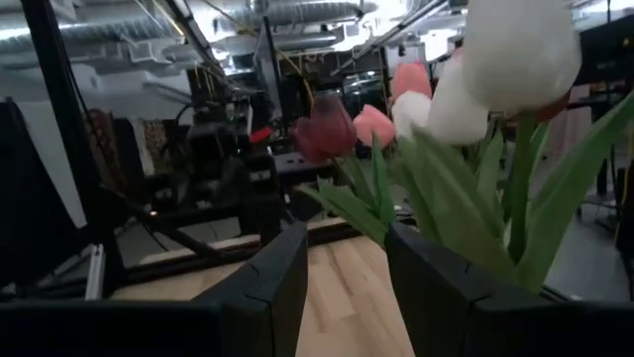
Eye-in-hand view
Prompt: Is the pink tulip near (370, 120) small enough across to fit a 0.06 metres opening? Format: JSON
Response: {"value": true}

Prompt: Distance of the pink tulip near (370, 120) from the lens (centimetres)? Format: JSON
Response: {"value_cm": 33.4}

